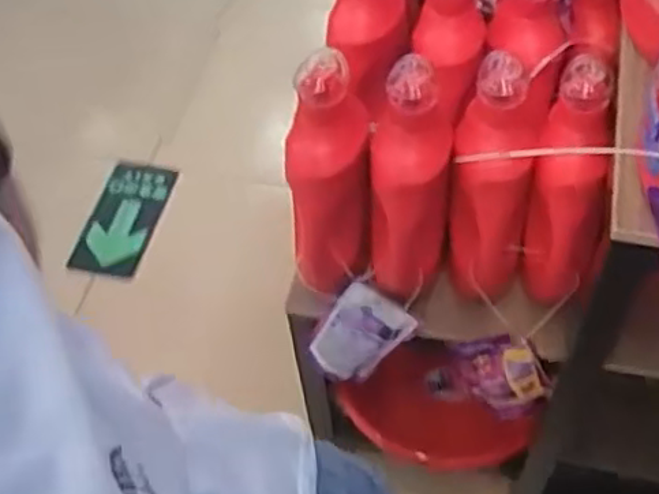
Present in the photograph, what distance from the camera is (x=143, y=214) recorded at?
1.825 m

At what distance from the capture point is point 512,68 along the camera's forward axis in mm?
809

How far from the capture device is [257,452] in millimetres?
562

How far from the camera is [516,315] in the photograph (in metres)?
1.002

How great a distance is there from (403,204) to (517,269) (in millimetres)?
181

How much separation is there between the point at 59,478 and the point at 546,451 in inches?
47.79

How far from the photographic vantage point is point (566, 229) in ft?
2.947

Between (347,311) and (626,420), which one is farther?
(626,420)

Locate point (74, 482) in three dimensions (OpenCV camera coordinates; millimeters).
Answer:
(-77, 71, 260)

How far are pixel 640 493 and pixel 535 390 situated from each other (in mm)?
403

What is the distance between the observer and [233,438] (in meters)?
0.563

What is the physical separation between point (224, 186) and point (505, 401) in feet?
3.413

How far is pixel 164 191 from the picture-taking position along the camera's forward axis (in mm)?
1858

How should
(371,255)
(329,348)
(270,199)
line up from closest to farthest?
1. (371,255)
2. (329,348)
3. (270,199)

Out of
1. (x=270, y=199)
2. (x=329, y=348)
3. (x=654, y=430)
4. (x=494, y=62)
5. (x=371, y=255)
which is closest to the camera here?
(x=494, y=62)

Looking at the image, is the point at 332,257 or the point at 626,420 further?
the point at 626,420

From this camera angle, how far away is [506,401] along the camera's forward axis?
1.070 meters

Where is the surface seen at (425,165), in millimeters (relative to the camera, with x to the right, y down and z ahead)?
(99, -84, 838)

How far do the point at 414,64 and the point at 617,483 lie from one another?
2.789 feet

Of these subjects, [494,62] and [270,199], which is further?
[270,199]

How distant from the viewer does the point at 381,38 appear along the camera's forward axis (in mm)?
998

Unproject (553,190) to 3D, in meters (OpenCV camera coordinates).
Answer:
(0.241, -0.061, 0.863)

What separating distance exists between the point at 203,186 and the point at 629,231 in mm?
1378
